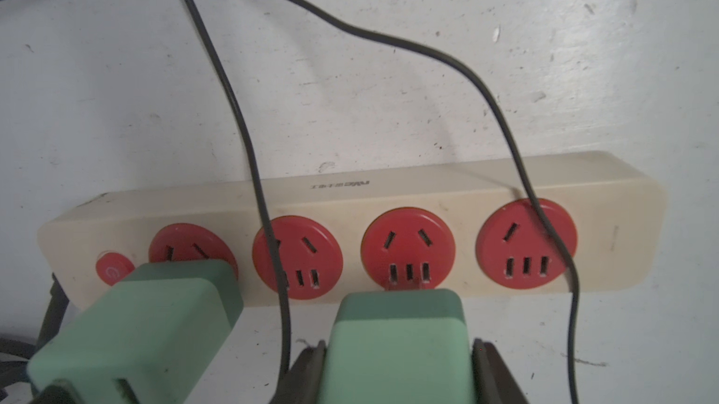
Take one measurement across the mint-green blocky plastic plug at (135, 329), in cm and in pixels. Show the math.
True size ≈ 4.3 cm
Edges: (104, 294), (191, 390)
Size in pixels = sqrt((191 - 104)^2 + (390 - 294)^2) = 130 px
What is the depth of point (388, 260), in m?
0.12
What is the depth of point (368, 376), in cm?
7.4
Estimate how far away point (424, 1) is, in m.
0.12
